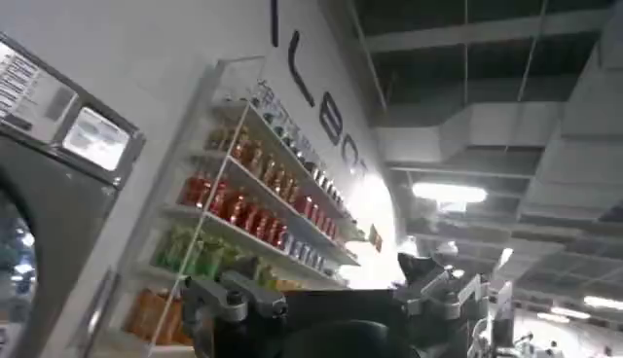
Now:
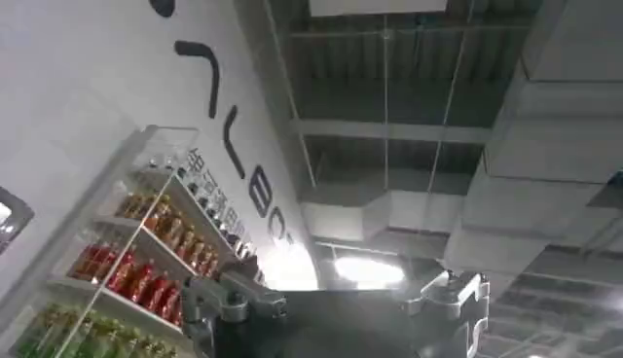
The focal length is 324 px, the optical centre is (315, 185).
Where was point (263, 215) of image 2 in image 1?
[335, 143]
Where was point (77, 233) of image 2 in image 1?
[178, 167]
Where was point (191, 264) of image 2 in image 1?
[275, 190]
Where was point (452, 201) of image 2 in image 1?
[548, 109]
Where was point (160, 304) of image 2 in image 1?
[254, 226]
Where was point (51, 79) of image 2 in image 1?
[129, 24]
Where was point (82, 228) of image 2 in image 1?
[180, 162]
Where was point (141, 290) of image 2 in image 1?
[237, 213]
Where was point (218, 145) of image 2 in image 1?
[285, 75]
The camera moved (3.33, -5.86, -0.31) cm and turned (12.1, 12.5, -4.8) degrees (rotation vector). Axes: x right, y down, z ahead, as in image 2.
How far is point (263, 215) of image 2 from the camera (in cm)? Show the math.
Same point in image 1: (335, 143)
Lens distortion: small
Corrected for the turn = (335, 143) rotated by (-12.1, -12.5, 4.8) degrees = (264, 211)
Shift in y = 211 - 215 = -4 px, too small to triangulate
Estimated depth ≈ 381.5 cm
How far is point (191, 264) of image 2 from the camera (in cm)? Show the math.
Same point in image 1: (275, 190)
Lens distortion: small
Corrected for the turn = (275, 190) rotated by (-12.1, -12.5, 4.8) degrees = (194, 255)
Shift in y = 255 - 264 = -9 px, too small to triangulate
Estimated depth ≈ 198.5 cm
